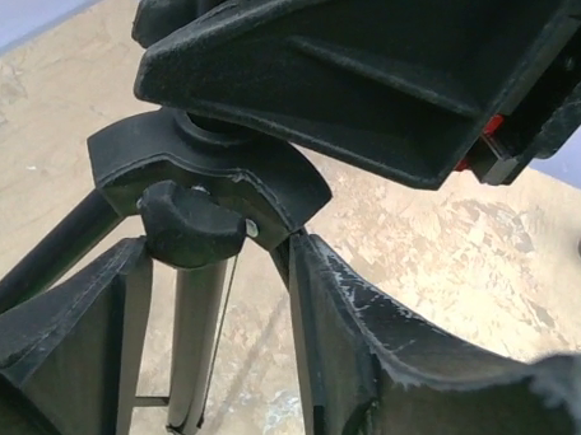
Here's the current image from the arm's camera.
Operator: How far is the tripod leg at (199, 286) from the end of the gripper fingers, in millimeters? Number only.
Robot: 62
